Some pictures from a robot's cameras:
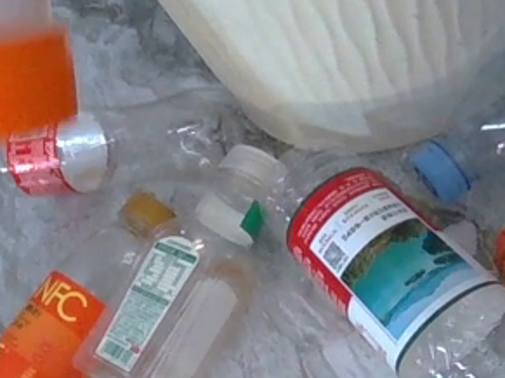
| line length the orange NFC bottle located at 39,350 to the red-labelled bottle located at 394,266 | 198mm |
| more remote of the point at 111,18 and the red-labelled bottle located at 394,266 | The point at 111,18 |
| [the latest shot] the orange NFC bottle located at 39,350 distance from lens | 366mm |
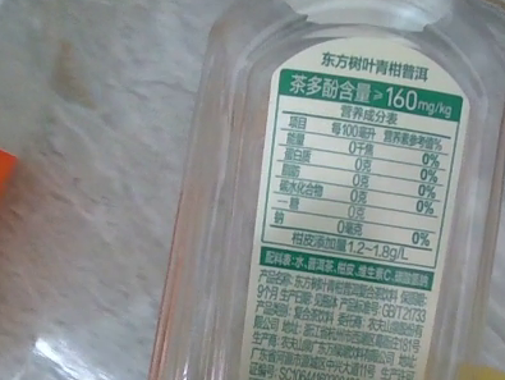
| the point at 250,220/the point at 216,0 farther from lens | The point at 216,0 |
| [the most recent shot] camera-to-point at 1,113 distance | 147mm |
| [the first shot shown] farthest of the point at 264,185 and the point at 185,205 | The point at 185,205 |
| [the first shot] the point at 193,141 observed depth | 458mm |
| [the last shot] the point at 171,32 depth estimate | 145mm |
